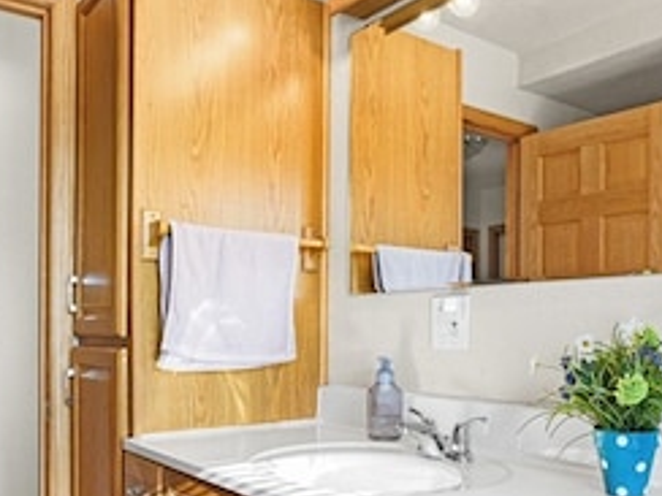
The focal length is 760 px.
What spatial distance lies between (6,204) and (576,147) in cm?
235

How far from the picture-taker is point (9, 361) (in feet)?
10.1

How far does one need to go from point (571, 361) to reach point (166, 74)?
1.25m

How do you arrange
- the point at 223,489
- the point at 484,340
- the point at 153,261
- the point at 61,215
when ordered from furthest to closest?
the point at 61,215
the point at 153,261
the point at 484,340
the point at 223,489

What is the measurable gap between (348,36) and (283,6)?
18 centimetres

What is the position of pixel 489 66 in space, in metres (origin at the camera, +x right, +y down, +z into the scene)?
(0.35, -0.38, 1.67)

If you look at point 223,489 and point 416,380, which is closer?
point 223,489

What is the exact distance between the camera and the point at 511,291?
5.09 ft

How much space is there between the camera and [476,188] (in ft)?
5.42

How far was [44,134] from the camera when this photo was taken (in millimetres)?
2332

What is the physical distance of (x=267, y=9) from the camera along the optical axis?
2117 millimetres

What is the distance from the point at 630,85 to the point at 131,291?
1215 millimetres

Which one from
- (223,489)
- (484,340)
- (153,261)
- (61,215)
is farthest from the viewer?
(61,215)

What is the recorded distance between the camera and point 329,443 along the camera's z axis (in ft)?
5.45

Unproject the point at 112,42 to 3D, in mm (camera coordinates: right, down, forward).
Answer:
(-528, -500, 2116)

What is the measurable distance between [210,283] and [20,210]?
147cm

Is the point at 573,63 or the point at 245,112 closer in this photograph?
the point at 573,63

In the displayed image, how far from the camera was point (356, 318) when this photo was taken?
2014mm

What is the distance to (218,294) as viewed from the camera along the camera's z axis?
194 cm

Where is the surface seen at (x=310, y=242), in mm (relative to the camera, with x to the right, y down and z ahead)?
(-42, -4, 2102)

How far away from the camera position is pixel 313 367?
6.92ft

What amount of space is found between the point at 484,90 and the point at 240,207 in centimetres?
70

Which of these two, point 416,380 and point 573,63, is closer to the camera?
point 573,63
